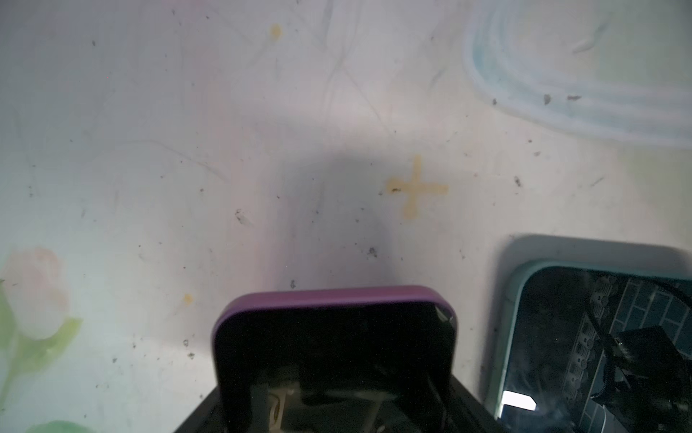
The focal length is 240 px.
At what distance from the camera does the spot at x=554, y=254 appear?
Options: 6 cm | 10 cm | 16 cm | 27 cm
10 cm
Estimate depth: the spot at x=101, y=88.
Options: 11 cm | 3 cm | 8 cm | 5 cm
11 cm
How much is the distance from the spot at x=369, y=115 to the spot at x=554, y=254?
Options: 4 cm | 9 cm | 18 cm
9 cm
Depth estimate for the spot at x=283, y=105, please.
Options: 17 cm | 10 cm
10 cm
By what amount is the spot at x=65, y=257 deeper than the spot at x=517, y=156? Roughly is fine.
3 cm.
